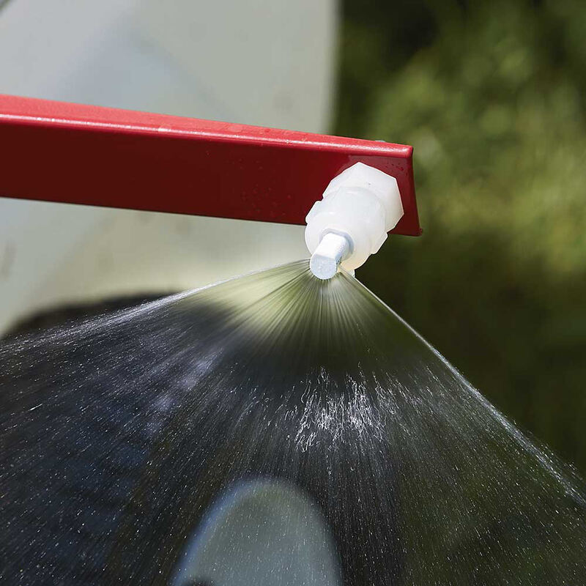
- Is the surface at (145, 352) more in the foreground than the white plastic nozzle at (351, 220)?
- No
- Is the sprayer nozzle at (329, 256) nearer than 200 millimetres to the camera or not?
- No
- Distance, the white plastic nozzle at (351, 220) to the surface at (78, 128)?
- Approximately 100 millimetres
